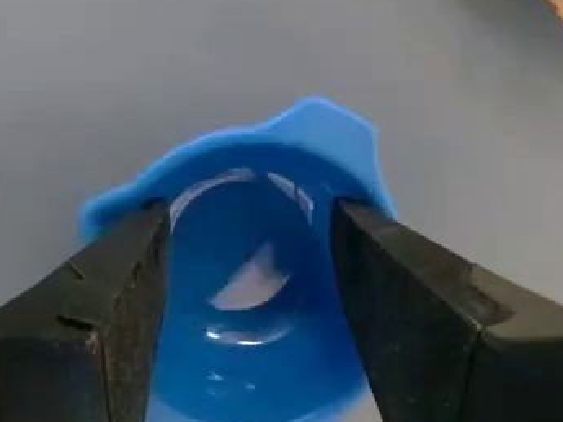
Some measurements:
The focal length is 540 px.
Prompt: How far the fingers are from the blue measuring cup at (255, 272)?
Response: approximately 0.5 in

